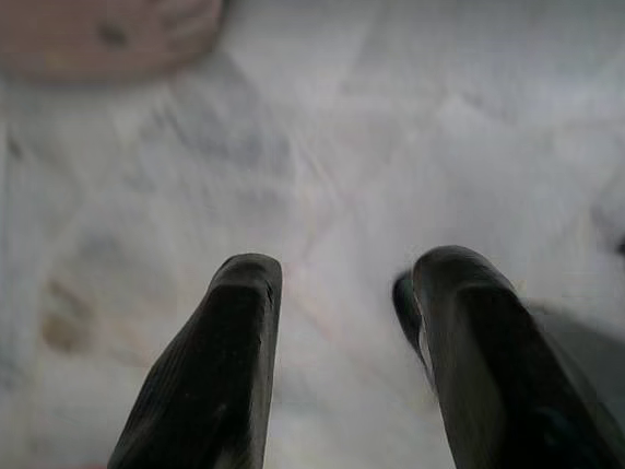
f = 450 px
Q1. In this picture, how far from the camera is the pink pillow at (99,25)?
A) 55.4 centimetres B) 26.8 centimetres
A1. A)

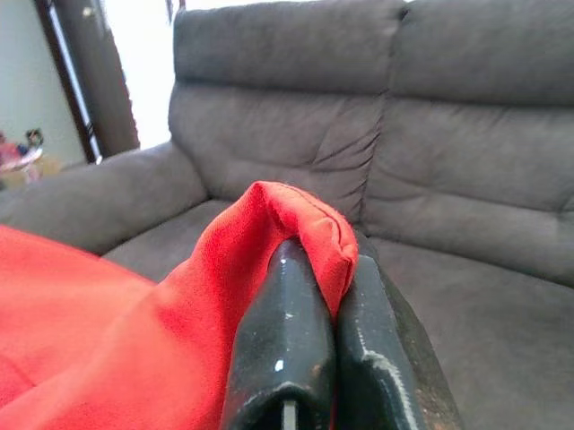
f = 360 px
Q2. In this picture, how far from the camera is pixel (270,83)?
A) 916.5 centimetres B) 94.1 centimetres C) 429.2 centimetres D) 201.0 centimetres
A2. B)

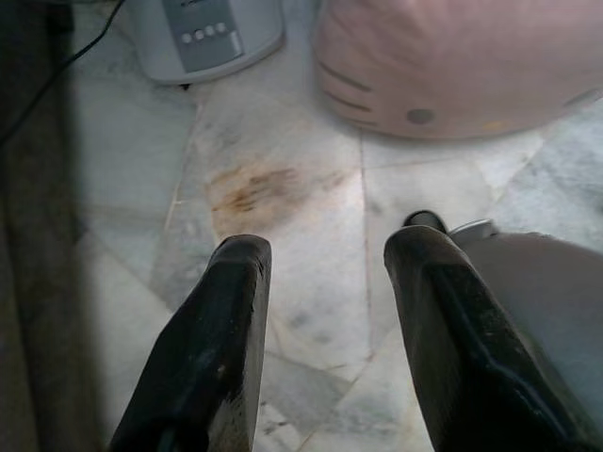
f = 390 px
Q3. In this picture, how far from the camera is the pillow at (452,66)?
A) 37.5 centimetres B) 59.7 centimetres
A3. A)

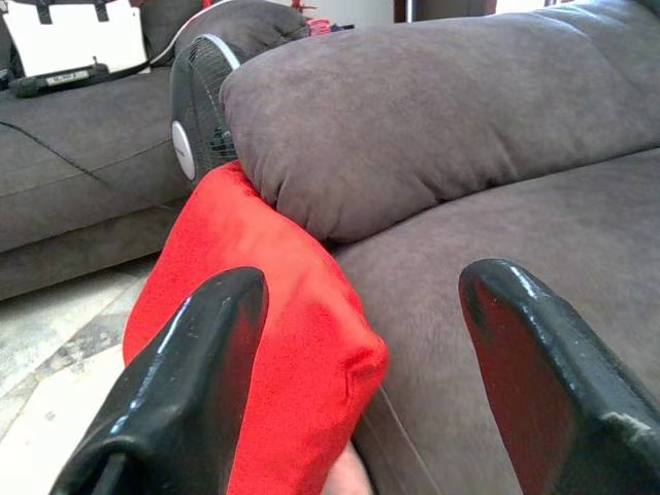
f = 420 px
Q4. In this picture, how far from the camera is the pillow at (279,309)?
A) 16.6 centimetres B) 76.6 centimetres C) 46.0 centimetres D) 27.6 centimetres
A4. D)

